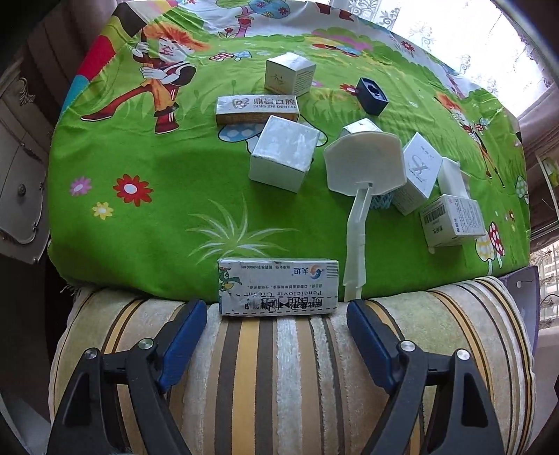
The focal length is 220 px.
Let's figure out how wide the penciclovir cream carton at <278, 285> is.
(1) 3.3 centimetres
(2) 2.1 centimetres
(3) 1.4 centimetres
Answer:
1
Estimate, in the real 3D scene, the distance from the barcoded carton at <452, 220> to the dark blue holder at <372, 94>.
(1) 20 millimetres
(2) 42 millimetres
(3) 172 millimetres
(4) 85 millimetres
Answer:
3
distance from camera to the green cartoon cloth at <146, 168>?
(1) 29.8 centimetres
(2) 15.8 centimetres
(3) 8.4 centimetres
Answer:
2
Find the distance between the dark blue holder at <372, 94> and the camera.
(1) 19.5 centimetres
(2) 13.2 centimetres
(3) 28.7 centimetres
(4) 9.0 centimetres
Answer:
1
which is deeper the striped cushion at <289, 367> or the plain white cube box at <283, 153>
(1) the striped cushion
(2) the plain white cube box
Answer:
2
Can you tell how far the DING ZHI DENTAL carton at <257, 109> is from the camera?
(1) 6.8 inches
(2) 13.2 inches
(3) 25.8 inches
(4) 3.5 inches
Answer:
1
